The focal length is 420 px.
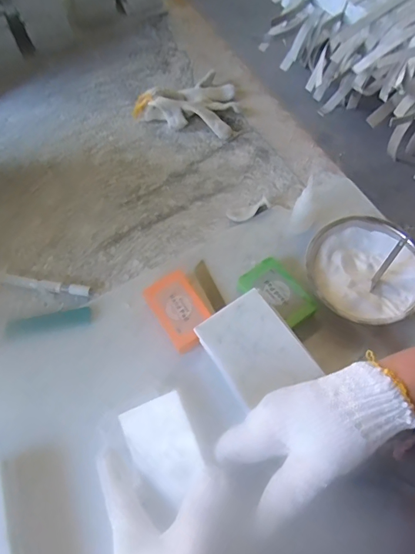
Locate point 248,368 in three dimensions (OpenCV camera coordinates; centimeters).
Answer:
(4.0, 9.1, 41.1)

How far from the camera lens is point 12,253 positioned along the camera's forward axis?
2.040 ft

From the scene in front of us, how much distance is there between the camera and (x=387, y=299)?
0.515 metres

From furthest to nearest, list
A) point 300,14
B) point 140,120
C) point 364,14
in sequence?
1. point 300,14
2. point 364,14
3. point 140,120

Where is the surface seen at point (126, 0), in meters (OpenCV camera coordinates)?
(-0.158, -0.534, 0.804)

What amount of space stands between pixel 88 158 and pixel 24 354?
1.111 ft

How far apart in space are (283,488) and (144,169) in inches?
21.08

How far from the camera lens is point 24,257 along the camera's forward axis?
2.031ft

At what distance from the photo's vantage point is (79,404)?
0.502 meters

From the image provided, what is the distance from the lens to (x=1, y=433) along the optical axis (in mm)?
499

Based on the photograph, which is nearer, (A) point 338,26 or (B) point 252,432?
(B) point 252,432

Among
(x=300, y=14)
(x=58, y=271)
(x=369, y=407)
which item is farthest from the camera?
(x=300, y=14)

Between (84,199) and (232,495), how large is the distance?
0.512 meters

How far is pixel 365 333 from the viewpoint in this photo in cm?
49.2

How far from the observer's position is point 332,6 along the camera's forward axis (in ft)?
5.669

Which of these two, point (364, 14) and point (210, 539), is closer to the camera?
point (210, 539)

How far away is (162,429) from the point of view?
0.319 meters

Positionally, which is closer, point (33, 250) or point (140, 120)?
point (33, 250)

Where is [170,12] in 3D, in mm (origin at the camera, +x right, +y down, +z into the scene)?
(-77, -554, 869)

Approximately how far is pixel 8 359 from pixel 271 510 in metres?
0.399

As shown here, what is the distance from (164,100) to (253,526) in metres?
0.615

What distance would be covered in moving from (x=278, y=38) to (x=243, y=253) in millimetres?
1693

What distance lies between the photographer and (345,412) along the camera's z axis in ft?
0.882
